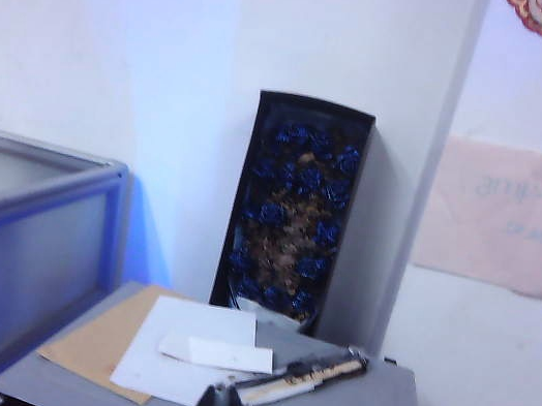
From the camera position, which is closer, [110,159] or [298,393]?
[298,393]

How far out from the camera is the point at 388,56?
86.8cm

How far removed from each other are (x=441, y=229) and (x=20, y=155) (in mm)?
902

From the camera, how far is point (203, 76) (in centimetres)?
95.6

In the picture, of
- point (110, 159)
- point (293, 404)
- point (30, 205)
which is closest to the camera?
point (293, 404)

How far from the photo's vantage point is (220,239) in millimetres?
1018

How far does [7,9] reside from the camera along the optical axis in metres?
1.026

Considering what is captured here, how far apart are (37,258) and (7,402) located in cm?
39.0

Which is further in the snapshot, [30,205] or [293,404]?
[30,205]

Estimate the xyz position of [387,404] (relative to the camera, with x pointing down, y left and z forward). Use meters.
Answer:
(0.247, -0.142, 0.577)

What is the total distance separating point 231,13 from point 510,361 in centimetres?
78.4

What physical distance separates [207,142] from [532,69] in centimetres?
59.0

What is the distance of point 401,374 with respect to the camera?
648 mm

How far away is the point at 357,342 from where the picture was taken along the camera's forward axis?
39.49 inches

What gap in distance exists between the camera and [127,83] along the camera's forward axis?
3.266 feet

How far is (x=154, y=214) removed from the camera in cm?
104.4

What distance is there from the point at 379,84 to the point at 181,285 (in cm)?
60.5

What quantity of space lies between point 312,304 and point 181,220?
35.9cm

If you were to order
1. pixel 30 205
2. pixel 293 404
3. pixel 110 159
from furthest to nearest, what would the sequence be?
pixel 110 159 → pixel 30 205 → pixel 293 404

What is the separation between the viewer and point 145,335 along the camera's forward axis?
59.6cm

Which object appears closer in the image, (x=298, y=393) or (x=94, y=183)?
(x=298, y=393)

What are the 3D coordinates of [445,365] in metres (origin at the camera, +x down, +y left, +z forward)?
(0.266, -0.285, 0.775)

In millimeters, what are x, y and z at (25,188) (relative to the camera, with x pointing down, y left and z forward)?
(-23, 391, 747)
